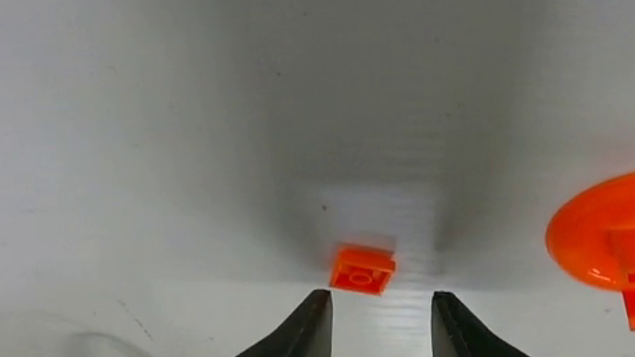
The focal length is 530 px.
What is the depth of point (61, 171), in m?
0.12
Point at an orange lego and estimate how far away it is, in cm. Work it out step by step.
Location: (360, 270)
Edges: (334, 264), (391, 275)
Span in pixels = sqrt((391 - 334)^2 + (275 - 264)^2) = 58 px
Actual span: about 1.6 cm
Distance from the camera = focal length * actual span / span in pixels = 530 * 1.6 / 58 = 14.6 cm
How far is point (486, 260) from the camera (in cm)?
14.5
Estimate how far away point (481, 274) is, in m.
0.15
